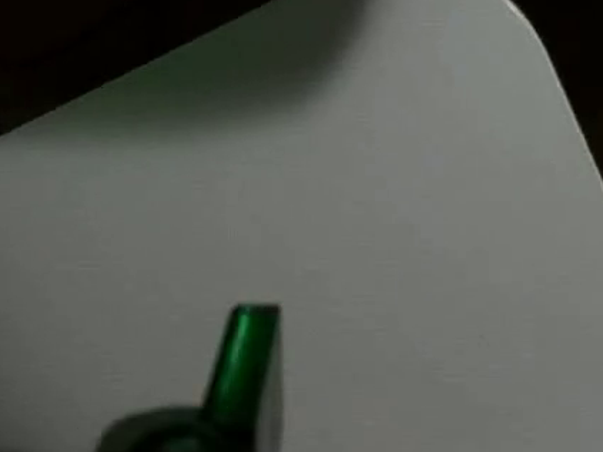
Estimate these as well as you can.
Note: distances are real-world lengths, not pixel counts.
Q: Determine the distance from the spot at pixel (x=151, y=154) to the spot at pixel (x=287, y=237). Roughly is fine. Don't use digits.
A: eight centimetres
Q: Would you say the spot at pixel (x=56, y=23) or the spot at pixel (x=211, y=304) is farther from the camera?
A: the spot at pixel (x=56, y=23)
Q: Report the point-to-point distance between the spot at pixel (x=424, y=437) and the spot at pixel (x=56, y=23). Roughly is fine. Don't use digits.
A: one hundred one centimetres
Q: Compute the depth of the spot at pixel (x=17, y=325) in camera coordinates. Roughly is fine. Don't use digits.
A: fifty-nine centimetres
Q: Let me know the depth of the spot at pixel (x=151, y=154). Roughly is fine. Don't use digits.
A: fifty-six centimetres
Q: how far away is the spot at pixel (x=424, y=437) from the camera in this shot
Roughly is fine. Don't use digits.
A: fifty-four centimetres
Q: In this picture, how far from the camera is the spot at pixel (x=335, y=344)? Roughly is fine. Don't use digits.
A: fifty-four centimetres
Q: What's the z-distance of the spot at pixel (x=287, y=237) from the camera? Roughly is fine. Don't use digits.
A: fifty-four centimetres
